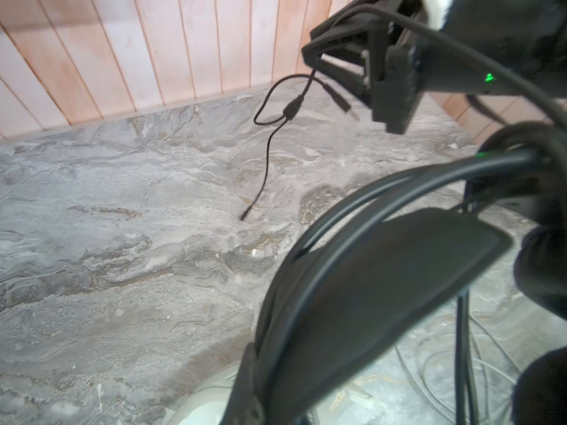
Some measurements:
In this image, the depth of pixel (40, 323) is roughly 301 millimeters.
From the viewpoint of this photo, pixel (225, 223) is 419 millimeters away.
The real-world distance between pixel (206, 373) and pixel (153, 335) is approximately 90 millimeters.
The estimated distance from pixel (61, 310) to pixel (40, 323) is 28 millimeters.
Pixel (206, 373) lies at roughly 312 millimeters from the camera.
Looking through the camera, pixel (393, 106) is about 182 millimeters away.
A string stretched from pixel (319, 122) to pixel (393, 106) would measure 424 millimeters.
